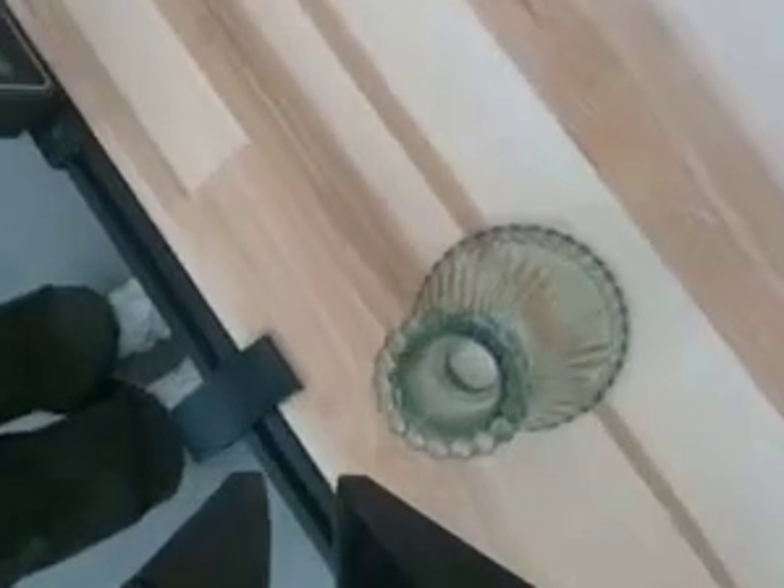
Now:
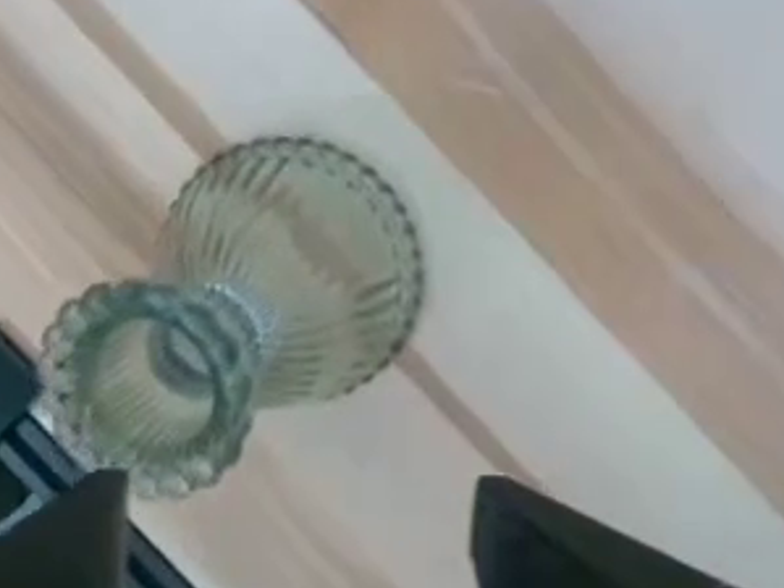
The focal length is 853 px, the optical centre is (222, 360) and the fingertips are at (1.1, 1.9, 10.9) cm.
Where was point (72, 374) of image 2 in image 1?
[395, 365]
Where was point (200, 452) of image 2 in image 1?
[484, 431]
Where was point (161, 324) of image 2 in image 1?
[464, 341]
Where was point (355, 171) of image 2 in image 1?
[588, 260]
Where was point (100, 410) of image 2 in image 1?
[407, 394]
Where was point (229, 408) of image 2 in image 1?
[520, 403]
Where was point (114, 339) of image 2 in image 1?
[433, 346]
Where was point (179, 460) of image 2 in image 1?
[464, 436]
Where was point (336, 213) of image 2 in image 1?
[570, 290]
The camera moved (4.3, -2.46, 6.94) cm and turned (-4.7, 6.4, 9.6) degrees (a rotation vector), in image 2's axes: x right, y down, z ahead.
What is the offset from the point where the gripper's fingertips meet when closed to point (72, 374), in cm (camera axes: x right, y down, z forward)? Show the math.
Match in image 1: (395, 365)
Lens distortion: small
Without the rotation = (395, 365) rotated by (4.7, -6.4, -9.6) degrees = (291, 275)
Parallax in x = 291 - 72 = 219 px
Pixels from centre = 291 - 222 = 69 px
Depth = (focal length · move right - pixels from centre · move ahead) / parallax = (853 · 4.3 - 69 · 6.94) / 219 = (3667.9 - 478.86) / 219 = 3189.04 / 219 = 14.6 cm
Right of the camera = (x - centre x) · depth / focal length = (72 - 222) · 14.6 / 853 = -2.6 cm
Down from the camera = (y - centre y) · depth / focal length = (374 - 360) · 14.6 / 853 = 0.2 cm
Offset = (right, down, depth) - fingertips = (-2.6, 0.2, 14.6) - (1.1, 1.9, 10.9) = (-3.7, -1.7, 3.7) cm
Would closing now pinch that exact spot? no
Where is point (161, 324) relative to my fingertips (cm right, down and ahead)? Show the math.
Match in image 1: (464, 341)
Lens distortion: small
Without the rotation = (464, 341) rotated by (4.7, -6.4, -9.6) degrees = (353, 241)
Parallax in x = 353 - 161 = 192 px
Pixels from centre = 353 - 222 = 131 px
Depth = (focal length · move right - pixels from centre · move ahead) / parallax = (853 · 4.3 - 131 · 6.94) / 192 = (3667.9 - 909.14) / 192 = 2758.76 / 192 = 14.4 cm
Right of the camera = (x - centre x) · depth / focal length = (161 - 222) · 14.4 / 853 = -1.0 cm
Down from the camera = (y - centre y) · depth / focal length = (324 - 360) · 14.4 / 853 = -0.6 cm
Offset = (right, down, depth) - fingertips = (-1.0, -0.6, 14.4) - (1.1, 1.9, 10.9) = (-2.1, -2.5, 3.5) cm
Would closing now pinch that exact spot? no
